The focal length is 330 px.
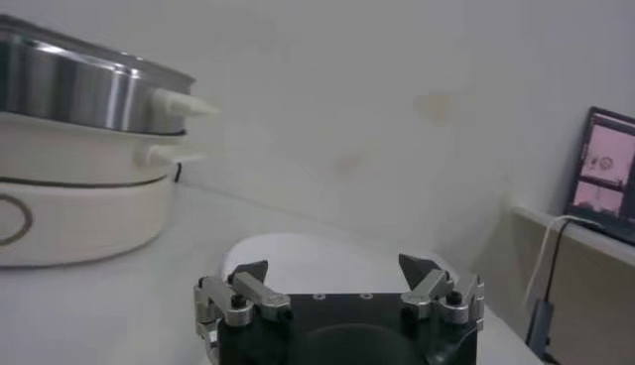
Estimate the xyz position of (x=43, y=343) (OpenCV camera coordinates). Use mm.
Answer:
(-210, 118, 246)

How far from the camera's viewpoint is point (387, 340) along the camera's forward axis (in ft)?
0.433

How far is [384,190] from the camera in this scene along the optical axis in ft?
2.465

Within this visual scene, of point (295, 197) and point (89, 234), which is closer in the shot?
point (89, 234)

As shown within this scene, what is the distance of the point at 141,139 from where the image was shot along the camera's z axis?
34.3 centimetres

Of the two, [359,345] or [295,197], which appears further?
[295,197]

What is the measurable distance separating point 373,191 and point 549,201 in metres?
0.426

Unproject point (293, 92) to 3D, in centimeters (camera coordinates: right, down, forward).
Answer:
(-5.7, -20.5, 70.0)

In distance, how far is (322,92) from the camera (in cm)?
70.2

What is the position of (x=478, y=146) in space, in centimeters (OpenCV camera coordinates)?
(36.1, -9.6, 74.0)

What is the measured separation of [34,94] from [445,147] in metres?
0.701

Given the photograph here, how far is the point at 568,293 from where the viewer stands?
58.3 cm

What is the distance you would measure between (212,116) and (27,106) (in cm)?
43.9

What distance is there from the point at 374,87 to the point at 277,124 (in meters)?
0.224

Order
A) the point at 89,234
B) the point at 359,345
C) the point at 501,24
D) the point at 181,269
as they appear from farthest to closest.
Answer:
the point at 501,24 > the point at 181,269 > the point at 89,234 > the point at 359,345

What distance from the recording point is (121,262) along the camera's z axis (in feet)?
1.235

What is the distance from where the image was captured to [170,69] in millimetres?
361

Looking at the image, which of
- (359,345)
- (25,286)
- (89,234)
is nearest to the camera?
(359,345)

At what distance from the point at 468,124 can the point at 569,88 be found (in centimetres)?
23.7

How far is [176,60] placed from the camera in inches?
27.45

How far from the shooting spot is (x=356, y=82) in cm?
70.1

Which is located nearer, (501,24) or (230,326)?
(230,326)

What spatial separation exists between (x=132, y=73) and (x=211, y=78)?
402 millimetres
